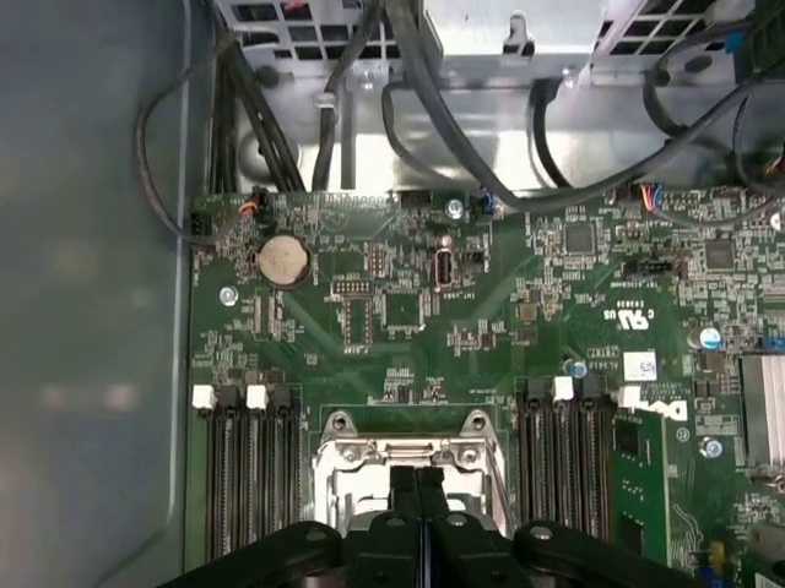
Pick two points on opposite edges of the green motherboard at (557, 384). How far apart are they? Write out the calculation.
Actual span ~ 22.7 cm
Opposite edges: (190, 377), (770, 389)
Span in pixels = sqrt((770 - 190)**2 + (389 - 377)**2) = 580 px
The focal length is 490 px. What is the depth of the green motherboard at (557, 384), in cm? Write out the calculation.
Depth = focal length * actual span / span in pixels = 490 * 22.7 / 580 = 19.2 cm
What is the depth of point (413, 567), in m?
0.092
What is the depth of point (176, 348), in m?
0.194
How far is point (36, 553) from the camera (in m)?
0.119
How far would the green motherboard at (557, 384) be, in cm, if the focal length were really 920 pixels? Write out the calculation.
Depth = focal length * actual span / span in pixels = 920 * 22.7 / 580 = 36.0 cm
